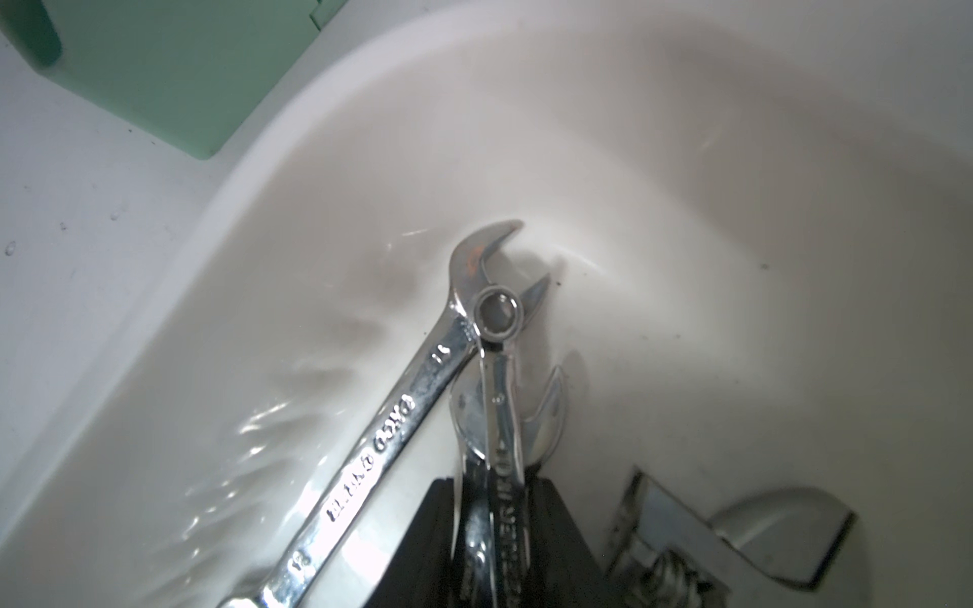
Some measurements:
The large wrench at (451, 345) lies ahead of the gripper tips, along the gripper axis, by 2.2cm.
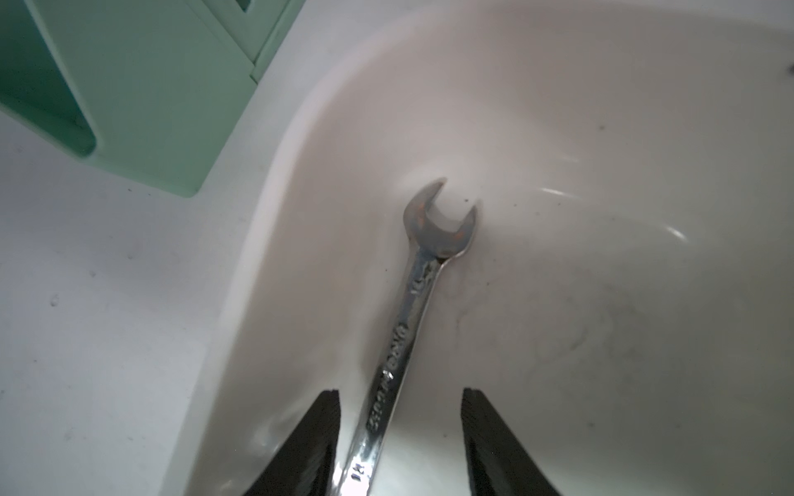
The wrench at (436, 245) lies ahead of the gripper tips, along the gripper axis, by 4.1cm.
